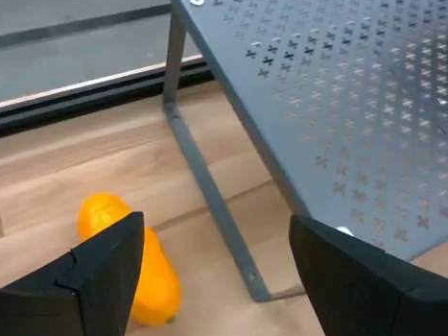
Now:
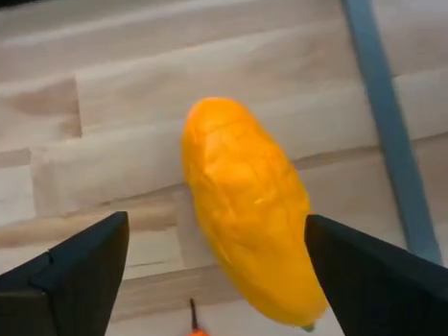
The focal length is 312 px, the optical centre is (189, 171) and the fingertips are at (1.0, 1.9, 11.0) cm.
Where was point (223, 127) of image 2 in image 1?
[101, 209]
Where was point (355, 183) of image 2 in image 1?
[196, 232]
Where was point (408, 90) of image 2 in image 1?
[217, 171]
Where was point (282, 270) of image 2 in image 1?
[146, 287]
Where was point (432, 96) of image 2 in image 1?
[231, 172]
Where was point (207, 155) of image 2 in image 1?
[92, 228]
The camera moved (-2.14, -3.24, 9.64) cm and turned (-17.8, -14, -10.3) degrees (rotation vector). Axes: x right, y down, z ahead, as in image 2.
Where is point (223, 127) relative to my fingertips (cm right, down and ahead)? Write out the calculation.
Same point in image 1: (101, 209)
Lens distortion: small
Without the rotation = (101, 209) rotated by (17.8, 14, 10.3) degrees = (182, 102)
Disparity in x = 182 - 223 = -41 px
Pixels from centre = 182 - 189 = -7 px
Depth = (focal length × move right - pixels from centre × move ahead) / disparity = (312 × (-2.14) - (-7) × 9.64) / (-41) = (-667.68 - (-67.48)) / (-41) = -600.2 / (-41) = 14.6 cm
Right of the camera = (x - centre x) × depth / focal length = (223 - 189) × 14.6 / 312 = 1.6 cm
Down from the camera = (y - centre y) × depth / focal length = (127 - 171) × 14.6 / 312 = -2.1 cm
Offset = (right, down, depth) - fingertips = (1.6, -2.1, 14.6) - (1.0, 1.9, 11.0) = (0.6, -4.0, 3.6) cm
Between the fingers? no
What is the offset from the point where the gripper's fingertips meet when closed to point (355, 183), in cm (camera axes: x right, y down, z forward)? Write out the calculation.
Same point in image 1: (196, 232)
Lens distortion: small
Without the rotation = (196, 232) rotated by (17.8, 14, 10.3) degrees = (271, 142)
Disparity in x = 271 - 355 = -84 px
Pixels from centre = 271 - 189 = 82 px
Depth = (focal length × move right - pixels from centre × move ahead) / disparity = (312 × (-2.14) - 82 × 9.64) / (-84) = (-667.68 - 790.48) / (-84) = -1458.16 / (-84) = 17.4 cm
Right of the camera = (x - centre x) × depth / focal length = (355 - 189) × 17.4 / 312 = 9.3 cm
Down from the camera = (y - centre y) × depth / focal length = (183 - 171) × 17.4 / 312 = 0.7 cm
Offset = (right, down, depth) - fingertips = (9.3, 0.7, 17.4) - (1.0, 1.9, 11.0) = (8.3, -1.2, 6.4) cm
Between the fingers? no
